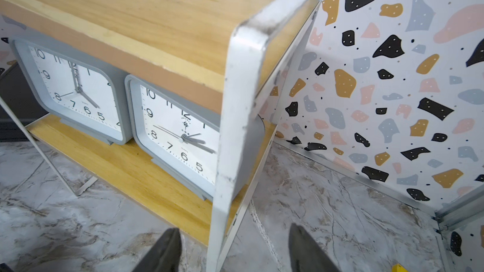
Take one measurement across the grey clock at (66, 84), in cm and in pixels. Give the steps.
Physical size ≈ 15.0 cm
Edge pixels: (17, 61), (128, 113)
Size in the image = √((128 - 17)² + (113 - 61)²) = 123 px
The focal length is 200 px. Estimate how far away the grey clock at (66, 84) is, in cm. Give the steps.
Depth = focal length · physical size / size in the image = 200 · 15.0 / 123 = 24.4 cm
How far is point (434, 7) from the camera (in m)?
0.302
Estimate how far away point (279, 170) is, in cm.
46.8
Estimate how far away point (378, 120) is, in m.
0.427
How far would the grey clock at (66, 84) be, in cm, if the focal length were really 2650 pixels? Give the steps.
Depth = focal length · physical size / size in the image = 2650 · 15.0 / 123 = 323.2 cm
